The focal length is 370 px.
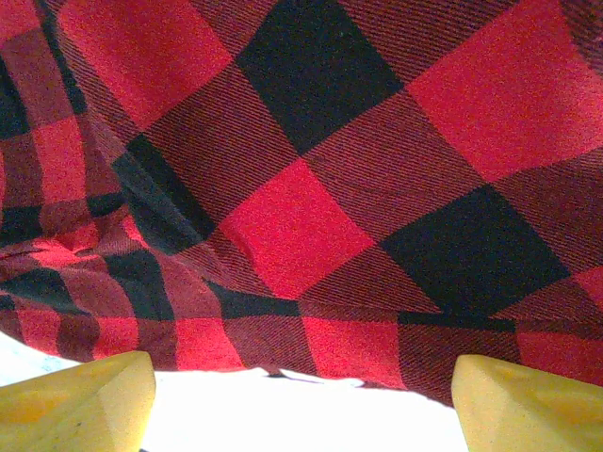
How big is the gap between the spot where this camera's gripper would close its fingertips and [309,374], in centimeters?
5.7

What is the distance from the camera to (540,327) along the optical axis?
0.365 feet

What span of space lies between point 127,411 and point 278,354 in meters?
0.075

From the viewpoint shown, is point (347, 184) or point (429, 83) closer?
point (429, 83)

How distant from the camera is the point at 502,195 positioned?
0.105 meters

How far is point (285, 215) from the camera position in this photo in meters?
0.127

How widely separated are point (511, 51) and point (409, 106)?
0.026 meters

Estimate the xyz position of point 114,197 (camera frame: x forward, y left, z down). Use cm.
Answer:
(17.3, 8.8, -1.5)

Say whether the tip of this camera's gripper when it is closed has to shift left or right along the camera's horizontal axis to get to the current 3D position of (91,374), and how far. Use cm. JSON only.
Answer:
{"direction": "left", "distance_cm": 4.4}

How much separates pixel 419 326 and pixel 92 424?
0.094 metres

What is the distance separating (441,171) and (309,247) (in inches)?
1.94

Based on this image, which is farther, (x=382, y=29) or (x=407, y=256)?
(x=407, y=256)

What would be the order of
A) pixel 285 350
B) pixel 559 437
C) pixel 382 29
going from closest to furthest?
1. pixel 559 437
2. pixel 382 29
3. pixel 285 350

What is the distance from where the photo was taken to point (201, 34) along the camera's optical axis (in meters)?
0.112

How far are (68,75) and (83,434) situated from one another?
16.6 cm

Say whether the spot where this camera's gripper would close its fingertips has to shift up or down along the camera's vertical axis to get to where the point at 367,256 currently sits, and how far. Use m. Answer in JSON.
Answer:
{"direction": "up", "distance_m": 0.027}

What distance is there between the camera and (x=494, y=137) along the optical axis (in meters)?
0.098

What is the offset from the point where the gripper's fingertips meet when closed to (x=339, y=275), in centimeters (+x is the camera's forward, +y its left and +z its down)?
(3.5, -1.3, -2.0)

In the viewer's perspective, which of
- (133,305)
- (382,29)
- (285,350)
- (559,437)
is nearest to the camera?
(559,437)

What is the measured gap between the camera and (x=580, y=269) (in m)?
0.105

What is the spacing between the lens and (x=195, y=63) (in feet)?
0.378

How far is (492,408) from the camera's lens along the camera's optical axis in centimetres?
7.5

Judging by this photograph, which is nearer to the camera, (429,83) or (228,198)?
(429,83)

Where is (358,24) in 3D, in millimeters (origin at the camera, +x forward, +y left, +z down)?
(95, -15, -53)

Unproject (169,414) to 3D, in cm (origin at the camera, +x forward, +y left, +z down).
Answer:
(27.6, 9.9, 14.0)

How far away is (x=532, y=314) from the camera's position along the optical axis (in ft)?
0.368

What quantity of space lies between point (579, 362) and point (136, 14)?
163 millimetres
